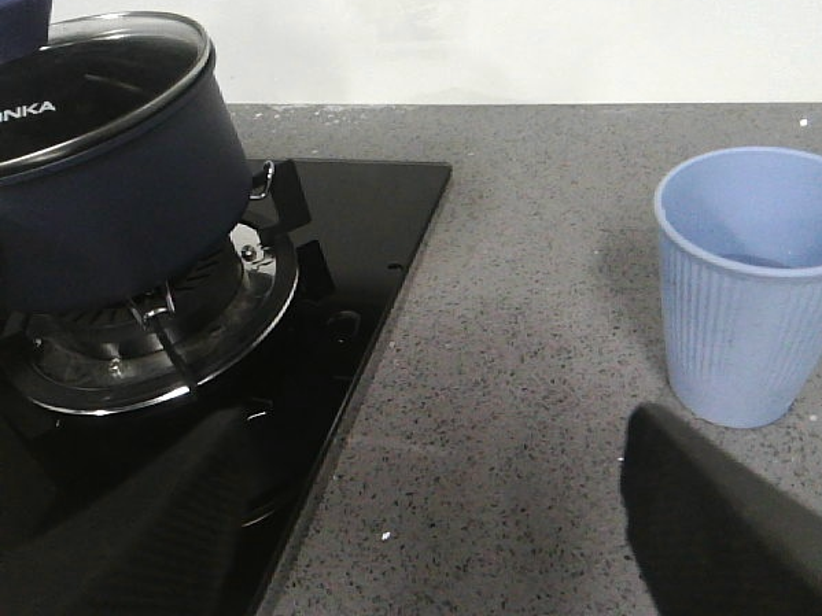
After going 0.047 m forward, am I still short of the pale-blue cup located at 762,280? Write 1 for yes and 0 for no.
1
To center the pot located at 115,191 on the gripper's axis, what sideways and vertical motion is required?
0.142 m to the left, then 0.000 m up.
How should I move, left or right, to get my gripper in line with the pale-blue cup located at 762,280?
Right.
